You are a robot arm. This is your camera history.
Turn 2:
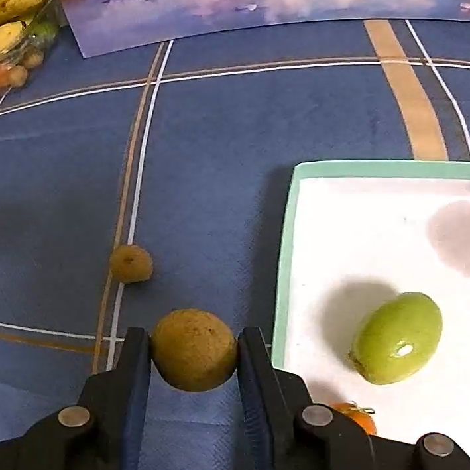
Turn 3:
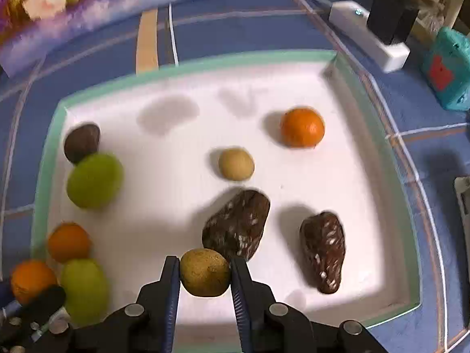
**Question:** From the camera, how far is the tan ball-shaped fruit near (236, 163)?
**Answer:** 17.0cm.

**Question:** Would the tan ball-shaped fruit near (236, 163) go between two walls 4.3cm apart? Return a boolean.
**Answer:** True

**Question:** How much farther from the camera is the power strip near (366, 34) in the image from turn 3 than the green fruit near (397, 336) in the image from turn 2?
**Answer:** 3.5cm.

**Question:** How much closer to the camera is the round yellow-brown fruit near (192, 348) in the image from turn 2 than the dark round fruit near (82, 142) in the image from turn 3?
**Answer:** 8.6cm.

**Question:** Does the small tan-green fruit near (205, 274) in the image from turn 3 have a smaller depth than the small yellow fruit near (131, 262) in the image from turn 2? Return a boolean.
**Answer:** True

